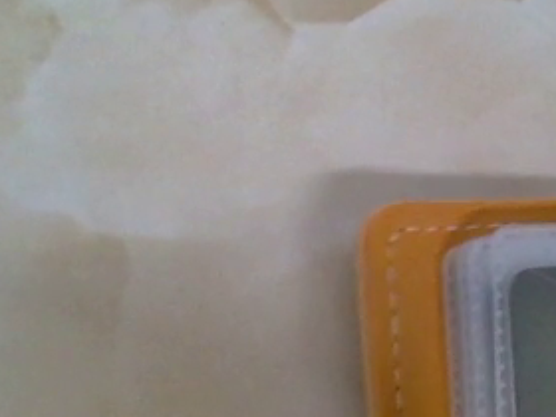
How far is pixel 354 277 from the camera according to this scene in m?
0.099

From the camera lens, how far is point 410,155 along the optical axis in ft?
0.338

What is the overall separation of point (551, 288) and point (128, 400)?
0.172 feet

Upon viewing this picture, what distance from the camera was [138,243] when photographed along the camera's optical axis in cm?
9.4

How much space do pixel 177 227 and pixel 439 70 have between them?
0.041 meters

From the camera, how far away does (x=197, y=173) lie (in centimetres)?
9.7

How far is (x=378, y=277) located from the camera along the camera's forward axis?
0.096m

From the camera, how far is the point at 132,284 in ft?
0.306

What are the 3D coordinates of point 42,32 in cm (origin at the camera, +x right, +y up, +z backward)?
(-2.6, 1.9, -9.5)

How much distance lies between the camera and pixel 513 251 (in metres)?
0.092

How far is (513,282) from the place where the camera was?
0.092 metres

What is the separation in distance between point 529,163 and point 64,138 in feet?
0.197

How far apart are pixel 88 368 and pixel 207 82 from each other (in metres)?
0.036

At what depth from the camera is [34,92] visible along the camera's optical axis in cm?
9.4

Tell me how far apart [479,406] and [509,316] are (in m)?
0.011

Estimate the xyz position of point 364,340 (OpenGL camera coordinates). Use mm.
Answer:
(11, -17, -97)

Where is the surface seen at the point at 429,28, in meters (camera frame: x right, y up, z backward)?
(0.020, 0.024, -0.106)
